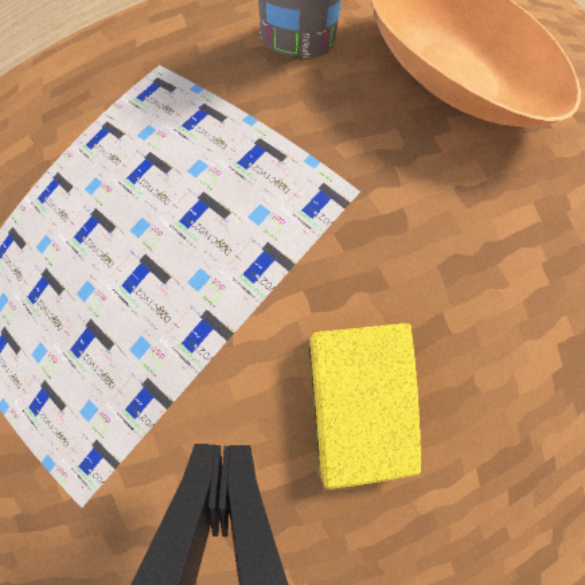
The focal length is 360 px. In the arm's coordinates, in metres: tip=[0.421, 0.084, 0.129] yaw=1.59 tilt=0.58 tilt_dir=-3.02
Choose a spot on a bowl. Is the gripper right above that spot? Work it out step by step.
Bowl: at (482, 58)
Going straight down, the gripper lands at: (245, 422)
Offset right in the picture ≈ 0.224 m
Offset up in the picture ≈ 0.321 m
Picture right, in the arm's axes = (cos(yaw), sin(yaw)) = (cos(1.59), sin(1.59)) = (-0.019, 1.000)
Picture up, in the arm's axes = (-sin(yaw), cos(yaw)) = (-1.000, -0.019)
Move = offset right × picture right + offset up × picture up = 0.224 × (-0.019, 1.000) + 0.321 × (-1.000, -0.019) = (-0.325, 0.218) m
Goal = tip + move = (0.421, 0.084) + (-0.325, 0.218) = (0.096, 0.302) m
Length of the move = √((-0.325)² + 0.218²) = 0.391 m
Lined up (within 0.02 m)? 0.391 ≥ 0.02, so no
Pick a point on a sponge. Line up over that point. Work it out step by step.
Sponge: at (366, 405)
Going straight down, the gripper lands at: (245, 422)
Offset right in the picture ≈ 0.068 m
Offset up in the picture ≈ 0.014 m
Picture right, in the arm's axes = (cos(yaw), sin(yaw)) = (cos(1.59), sin(1.59)) = (-0.019, 1.000)
Picture up, in the arm's axes = (-sin(yaw), cos(yaw)) = (-1.000, -0.019)
Move = offset right × picture right + offset up × picture up = 0.068 × (-0.019, 1.000) + 0.014 × (-1.000, -0.019) = (-0.015, 0.068) m
Goal = tip + move = (0.421, 0.084) + (-0.015, 0.068) = (0.406, 0.152) m
Length of the move = √((-0.015)² + 0.068²) = 0.070 m
Lined up to begin with (within 0.02 m)? 0.070 ≥ 0.02, so no
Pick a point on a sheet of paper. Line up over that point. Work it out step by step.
Sheet of paper: at (135, 269)
Going straight down, the gripper lands at: (245, 422)
Offset right in the picture ≈ -0.076 m
Offset up in the picture ≈ 0.097 m
Picture right, in the arm's axes = (cos(yaw), sin(yaw)) = (cos(1.59), sin(1.59)) = (-0.019, 1.000)
Picture up, in the arm's axes = (-sin(yaw), cos(yaw)) = (-1.000, -0.019)
Move = offset right × picture right + offset up × picture up = -0.076 × (-0.019, 1.000) + 0.097 × (-1.000, -0.019) = (-0.096, -0.078) m
Goal = tip + move = (0.421, 0.084) + (-0.096, -0.078) = (0.325, 0.006) m
Length of the move = √((-0.096)² + (-0.078)²) = 0.124 m
Lined up to begin with (within 0.02 m)? 0.124 ≥ 0.02, so no
